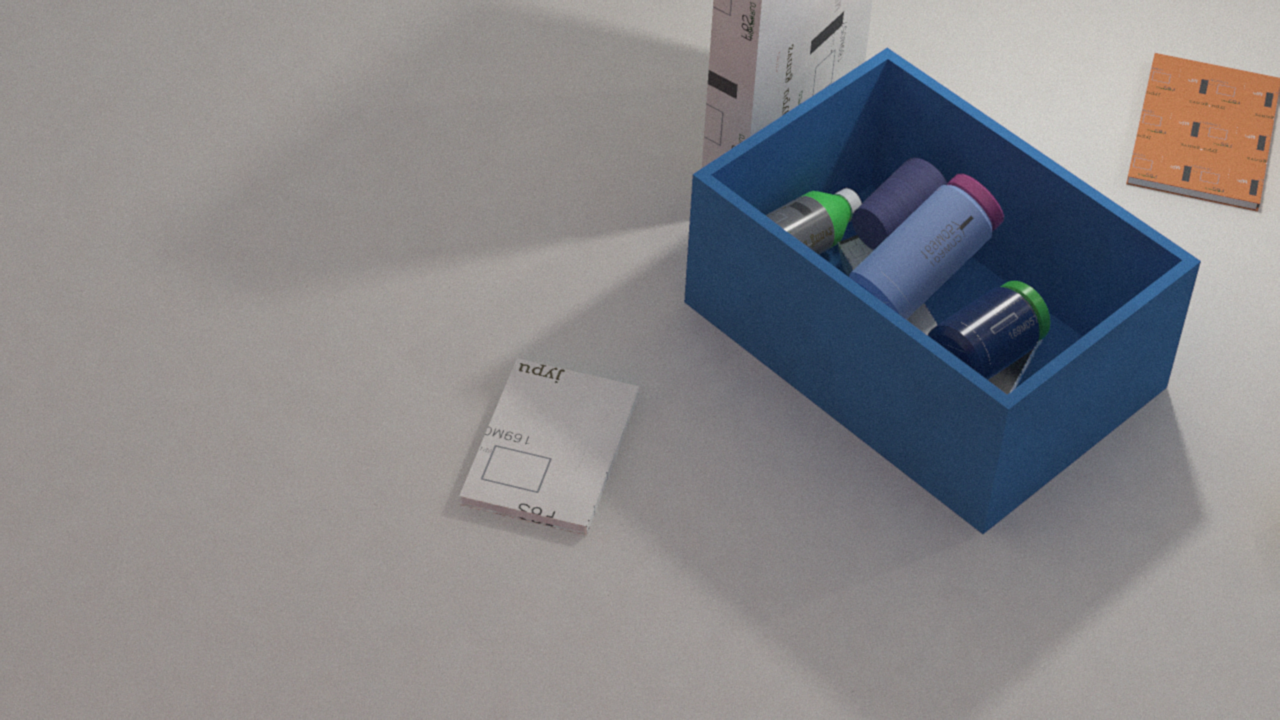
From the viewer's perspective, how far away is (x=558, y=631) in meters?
2.33

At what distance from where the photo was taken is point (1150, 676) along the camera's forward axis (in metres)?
2.32

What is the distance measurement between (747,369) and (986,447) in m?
0.29

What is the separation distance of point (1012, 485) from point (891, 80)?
17.08 inches

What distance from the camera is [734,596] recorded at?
93.04 inches

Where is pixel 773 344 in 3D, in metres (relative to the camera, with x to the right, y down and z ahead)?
(0.123, -0.014, 2.515)

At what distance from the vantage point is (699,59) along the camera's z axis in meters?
2.83

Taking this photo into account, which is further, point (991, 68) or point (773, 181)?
point (991, 68)

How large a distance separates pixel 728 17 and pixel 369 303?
0.43 metres

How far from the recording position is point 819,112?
254.7 centimetres

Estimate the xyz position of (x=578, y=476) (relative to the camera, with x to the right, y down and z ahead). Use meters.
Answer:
(-0.055, 0.104, 2.431)

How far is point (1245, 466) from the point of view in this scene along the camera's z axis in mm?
2481

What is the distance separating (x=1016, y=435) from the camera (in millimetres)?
2339

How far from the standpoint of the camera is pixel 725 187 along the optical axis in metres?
2.46

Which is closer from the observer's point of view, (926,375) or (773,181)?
(926,375)

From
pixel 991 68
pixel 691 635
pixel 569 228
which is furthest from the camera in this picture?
pixel 991 68

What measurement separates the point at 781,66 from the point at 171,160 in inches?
24.22
